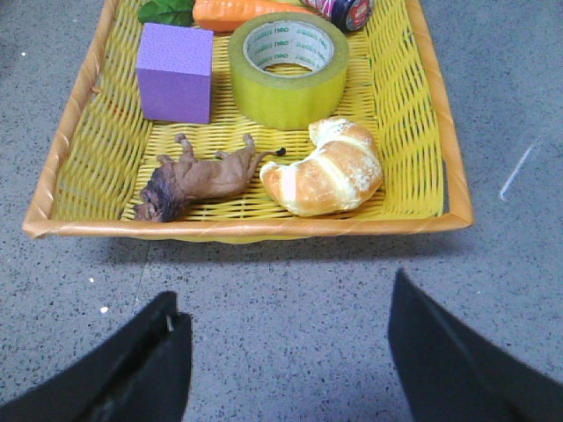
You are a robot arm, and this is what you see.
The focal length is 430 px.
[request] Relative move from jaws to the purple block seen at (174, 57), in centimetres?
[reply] left by 9.2 cm / up by 5.5 cm / forward by 28.3 cm
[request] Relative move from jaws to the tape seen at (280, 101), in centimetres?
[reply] left by 0.4 cm / up by 2.0 cm / forward by 28.2 cm
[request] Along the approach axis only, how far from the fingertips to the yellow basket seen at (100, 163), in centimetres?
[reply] 22.6 cm
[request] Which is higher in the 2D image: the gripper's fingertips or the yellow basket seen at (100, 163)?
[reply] the yellow basket seen at (100, 163)
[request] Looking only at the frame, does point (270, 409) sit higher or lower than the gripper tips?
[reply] lower
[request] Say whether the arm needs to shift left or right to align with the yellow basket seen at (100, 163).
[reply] left
